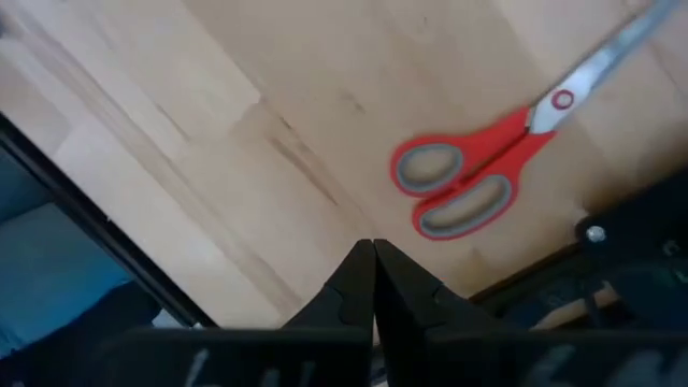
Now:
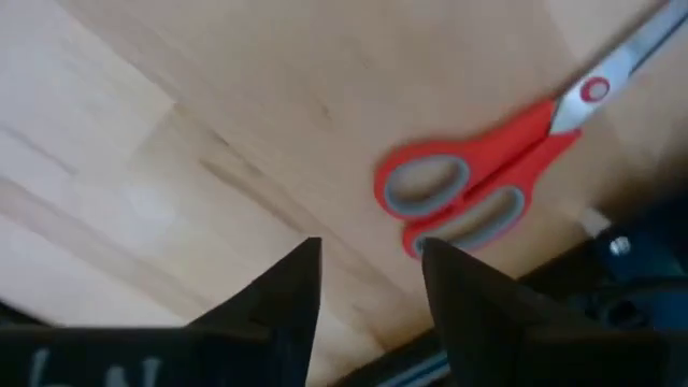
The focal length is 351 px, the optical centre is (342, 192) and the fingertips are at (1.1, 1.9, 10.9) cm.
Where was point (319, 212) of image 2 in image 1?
[347, 184]
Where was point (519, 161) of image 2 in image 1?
[505, 154]
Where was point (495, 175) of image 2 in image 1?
[486, 165]
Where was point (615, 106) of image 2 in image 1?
[585, 114]
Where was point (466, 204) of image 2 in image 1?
[463, 188]
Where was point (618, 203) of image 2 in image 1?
[604, 204]
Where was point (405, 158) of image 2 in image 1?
[414, 146]
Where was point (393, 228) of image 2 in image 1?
[406, 204]
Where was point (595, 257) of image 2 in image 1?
[581, 253]
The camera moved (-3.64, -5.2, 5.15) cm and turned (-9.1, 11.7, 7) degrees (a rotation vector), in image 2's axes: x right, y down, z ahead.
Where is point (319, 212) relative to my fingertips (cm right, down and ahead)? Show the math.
In image 1: (347, 184)
Lens distortion: small
Without the rotation = (347, 184) rotated by (9.1, -11.7, -7) degrees = (269, 131)
Parallax in y = 131 - 212 = -81 px
Pixels from centre = 131 - 192 = -61 px
Depth = (focal length * move down - pixels from centre * move ahead) / parallax = (351 * (-5.2) - (-61) * 5.15) / (-81) = (-1825.2 - (-314.15)) / (-81) = -1511.05 / (-81) = 18.7 cm
Right of the camera = (x - centre x) * depth / focal length = (319 - 342) * 18.7 / 351 = -1.2 cm
Down from the camera = (y - centre y) * depth / focal length = (212 - 192) * 18.7 / 351 = 1.1 cm
From the fingertips = (right, down, depth) - fingertips = (-1.2, 1.1, 18.7) - (1.1, 1.9, 10.9) = (-2.3, -0.8, 7.8) cm
If I closed now, would that point be between the fingertips? no
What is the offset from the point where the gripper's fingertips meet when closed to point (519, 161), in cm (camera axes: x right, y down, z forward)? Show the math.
In image 1: (505, 154)
Lens distortion: small
Without the rotation = (505, 154) rotated by (9.1, -11.7, -7) degrees = (419, 86)
Parallax in x = 419 - 519 = -100 px
Pixels from centre = 419 - 342 = 77 px
Depth = (focal length * move right - pixels from centre * move ahead) / parallax = (351 * (-3.64) - 77 * 5.15) / (-100) = (-1277.64 - 396.55) / (-100) = -1674.19 / (-100) = 16.7 cm
Right of the camera = (x - centre x) * depth / focal length = (519 - 342) * 16.7 / 351 = 8.4 cm
Down from the camera = (y - centre y) * depth / focal length = (161 - 192) * 16.7 / 351 = -1.5 cm
From the fingertips = (right, down, depth) - fingertips = (8.4, -1.5, 16.7) - (1.1, 1.9, 10.9) = (7.3, -3.4, 5.8) cm
If I closed now, would that point be between the fingertips? no
